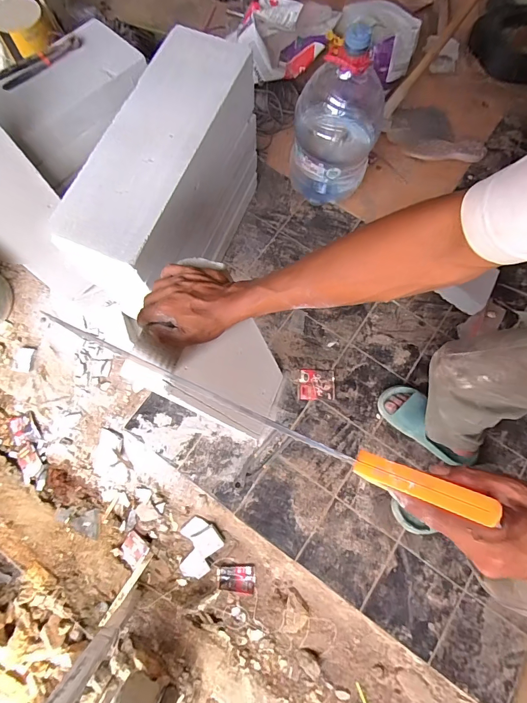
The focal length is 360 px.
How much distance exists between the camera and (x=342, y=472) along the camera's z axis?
3.305ft

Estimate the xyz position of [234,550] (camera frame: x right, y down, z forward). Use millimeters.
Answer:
(-83, 576, 1037)

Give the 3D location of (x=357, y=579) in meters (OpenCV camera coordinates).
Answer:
(0.248, 0.598, 0.939)

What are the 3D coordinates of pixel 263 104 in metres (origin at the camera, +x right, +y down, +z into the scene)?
(0.001, -0.918, 1.333)

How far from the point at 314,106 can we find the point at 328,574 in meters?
1.254

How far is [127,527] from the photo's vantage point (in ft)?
3.563

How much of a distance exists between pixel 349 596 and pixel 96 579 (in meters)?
0.725

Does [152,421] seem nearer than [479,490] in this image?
No

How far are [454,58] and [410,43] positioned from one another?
0.267 meters

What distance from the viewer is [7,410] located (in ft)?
3.767

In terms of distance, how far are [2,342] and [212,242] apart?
738mm

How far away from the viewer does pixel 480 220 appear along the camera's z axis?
27.1 cm

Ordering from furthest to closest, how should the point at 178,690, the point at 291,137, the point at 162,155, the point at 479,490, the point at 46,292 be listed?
the point at 291,137 > the point at 46,292 > the point at 178,690 > the point at 162,155 > the point at 479,490

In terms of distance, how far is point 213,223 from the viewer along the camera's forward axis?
3.562 ft

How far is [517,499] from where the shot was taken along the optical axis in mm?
286

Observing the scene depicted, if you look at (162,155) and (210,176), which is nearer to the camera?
(162,155)

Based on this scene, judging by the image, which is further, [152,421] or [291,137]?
[291,137]

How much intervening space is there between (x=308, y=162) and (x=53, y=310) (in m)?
0.915

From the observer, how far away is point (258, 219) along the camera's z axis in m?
1.216

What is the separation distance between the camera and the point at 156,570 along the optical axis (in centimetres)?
106.0

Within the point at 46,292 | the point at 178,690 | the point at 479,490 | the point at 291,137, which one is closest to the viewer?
the point at 479,490

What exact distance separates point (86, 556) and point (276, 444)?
667mm

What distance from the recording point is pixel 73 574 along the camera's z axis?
1.053m
